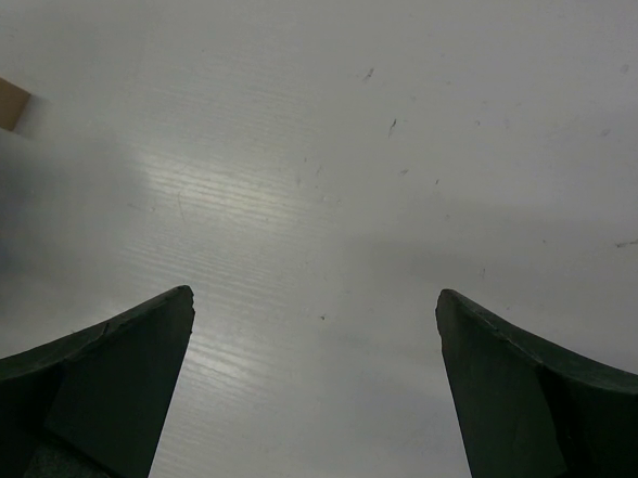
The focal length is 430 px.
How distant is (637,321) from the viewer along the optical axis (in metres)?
0.225

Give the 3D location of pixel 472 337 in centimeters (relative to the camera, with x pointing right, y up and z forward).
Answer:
(4.0, -2.6, 10.9)

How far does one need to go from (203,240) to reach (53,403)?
19.4 cm

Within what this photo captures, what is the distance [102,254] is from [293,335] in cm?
13.6

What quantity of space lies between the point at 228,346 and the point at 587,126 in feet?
0.806

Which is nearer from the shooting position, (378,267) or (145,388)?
(145,388)

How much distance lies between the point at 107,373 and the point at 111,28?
0.913 feet

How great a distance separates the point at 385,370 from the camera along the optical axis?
24.3 centimetres

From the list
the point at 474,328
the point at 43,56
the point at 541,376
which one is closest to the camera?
the point at 541,376

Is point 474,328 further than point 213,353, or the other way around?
point 213,353

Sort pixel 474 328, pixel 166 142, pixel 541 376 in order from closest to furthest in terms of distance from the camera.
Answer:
pixel 541 376, pixel 474 328, pixel 166 142

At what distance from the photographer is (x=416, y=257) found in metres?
0.246

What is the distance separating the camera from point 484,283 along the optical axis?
23.9cm

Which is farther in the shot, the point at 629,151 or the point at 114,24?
the point at 114,24

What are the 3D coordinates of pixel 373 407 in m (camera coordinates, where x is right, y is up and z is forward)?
(0.031, -0.097, 0.242)

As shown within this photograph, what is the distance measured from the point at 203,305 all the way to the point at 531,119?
0.734ft

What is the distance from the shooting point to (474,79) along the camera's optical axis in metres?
0.250

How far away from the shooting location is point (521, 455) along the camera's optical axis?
8.1cm

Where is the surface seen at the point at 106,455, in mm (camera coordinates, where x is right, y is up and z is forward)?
(-47, -48, 94)

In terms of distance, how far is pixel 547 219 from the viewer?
237mm

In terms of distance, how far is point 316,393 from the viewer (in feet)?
0.813

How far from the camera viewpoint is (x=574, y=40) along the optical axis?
0.799 feet

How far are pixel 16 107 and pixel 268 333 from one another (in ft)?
0.755
